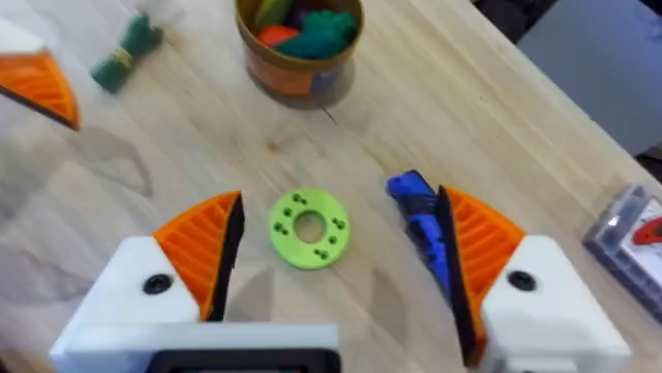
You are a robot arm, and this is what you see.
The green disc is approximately 8.9 cm in width.
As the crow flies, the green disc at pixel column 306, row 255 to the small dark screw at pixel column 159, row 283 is 29.0 cm.
